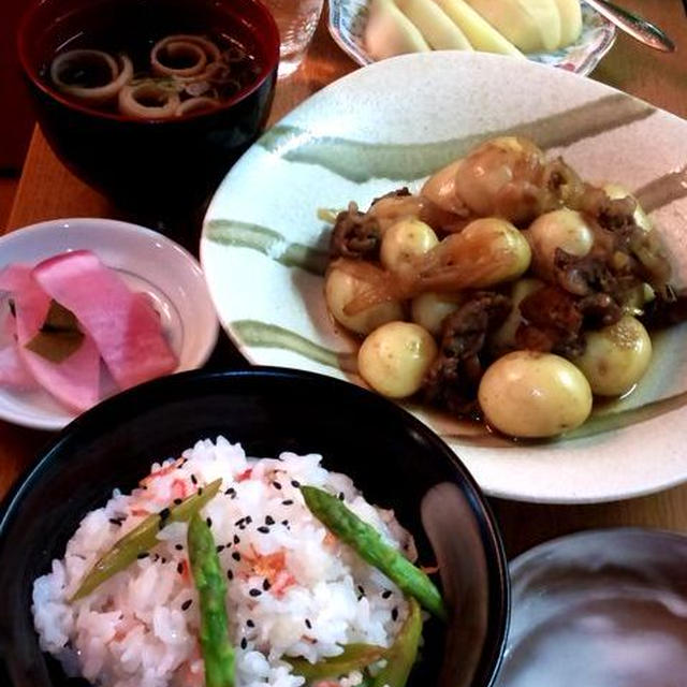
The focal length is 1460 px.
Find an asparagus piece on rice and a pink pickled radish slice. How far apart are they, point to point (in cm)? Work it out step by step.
Asparagus piece on rice: pixel (143, 539), depth ≈ 38.9 cm
Pink pickled radish slice: pixel (110, 316), depth ≈ 48.8 cm
Difference in the image plane ≈ 6.6 cm
Depth difference = 48.8 - 38.9 = 9.9 cm
Total distance = sqrt(difference in the image plane^2 + depth difference^2) = sqrt(6.6^2 + 9.9^2) = 11.9 cm
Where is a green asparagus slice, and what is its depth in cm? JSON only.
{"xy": [212, 605], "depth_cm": 37.3}
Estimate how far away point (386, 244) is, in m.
0.492
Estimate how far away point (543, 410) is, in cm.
45.1
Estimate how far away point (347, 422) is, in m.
0.420
